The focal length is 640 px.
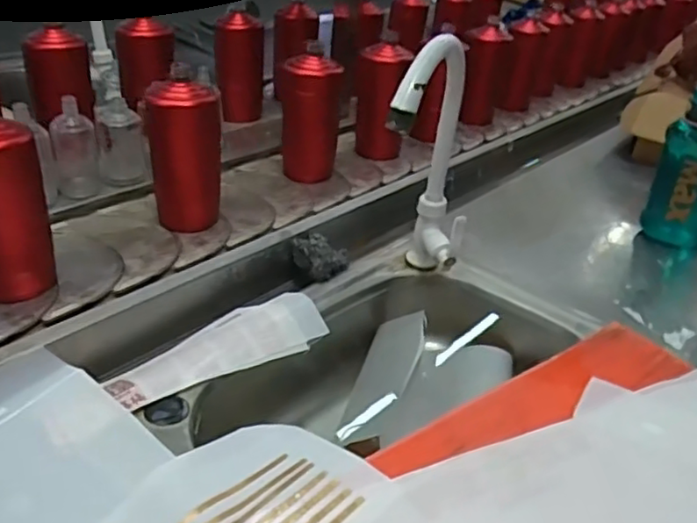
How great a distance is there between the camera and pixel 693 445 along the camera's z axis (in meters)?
0.559

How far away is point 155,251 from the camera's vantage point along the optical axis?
29.22 inches

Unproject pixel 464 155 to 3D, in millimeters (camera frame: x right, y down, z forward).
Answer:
(202, -184, 1106)

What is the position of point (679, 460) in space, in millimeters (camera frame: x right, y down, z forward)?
(283, 170, 544)

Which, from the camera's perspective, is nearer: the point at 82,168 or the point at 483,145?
the point at 82,168

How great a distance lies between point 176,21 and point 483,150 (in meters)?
0.890

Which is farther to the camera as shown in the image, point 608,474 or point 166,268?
point 166,268

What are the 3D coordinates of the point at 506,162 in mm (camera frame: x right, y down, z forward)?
(279, -175, 1126)

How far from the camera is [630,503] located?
0.498m

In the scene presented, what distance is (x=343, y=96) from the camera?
3.746ft

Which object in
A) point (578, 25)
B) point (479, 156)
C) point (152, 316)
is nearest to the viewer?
point (152, 316)

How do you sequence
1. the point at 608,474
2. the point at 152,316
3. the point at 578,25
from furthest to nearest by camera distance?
1. the point at 578,25
2. the point at 152,316
3. the point at 608,474

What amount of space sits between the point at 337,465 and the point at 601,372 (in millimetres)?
296

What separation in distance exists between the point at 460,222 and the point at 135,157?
47.9 cm

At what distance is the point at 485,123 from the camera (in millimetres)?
1240

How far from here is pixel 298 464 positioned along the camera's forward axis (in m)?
0.518

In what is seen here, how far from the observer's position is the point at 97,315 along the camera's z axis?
2.019 ft

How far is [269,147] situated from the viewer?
41.16 inches

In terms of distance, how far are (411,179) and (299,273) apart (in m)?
0.272

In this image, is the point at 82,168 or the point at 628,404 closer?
the point at 628,404

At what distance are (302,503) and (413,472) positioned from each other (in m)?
0.093

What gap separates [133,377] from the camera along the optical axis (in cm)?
59.7

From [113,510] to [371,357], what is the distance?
34.7 centimetres
